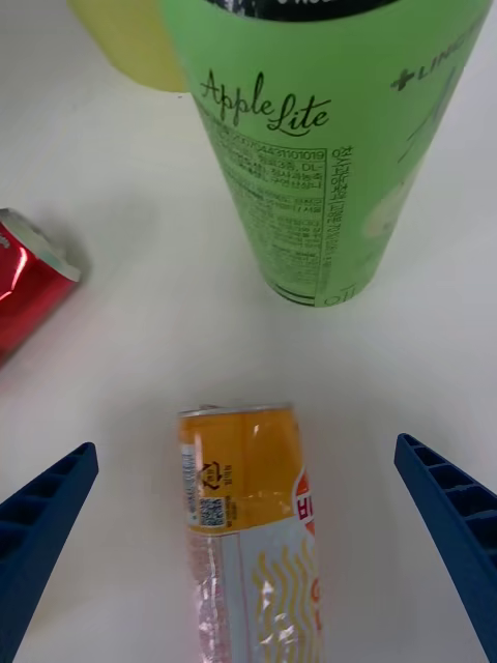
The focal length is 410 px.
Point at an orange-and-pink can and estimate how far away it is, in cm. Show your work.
Pixel: (249, 529)
Endpoints: (188, 542), (314, 530)
Size in pixels = sqrt((314 - 188)^2 + (542 - 530)^2) = 127 px
Real size ≈ 5.1 cm
Distance = focal length * real size / size in pixels = 410 * 5.1 / 127 = 16.5 cm
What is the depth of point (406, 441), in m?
0.134
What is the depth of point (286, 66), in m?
0.065
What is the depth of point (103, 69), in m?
0.267
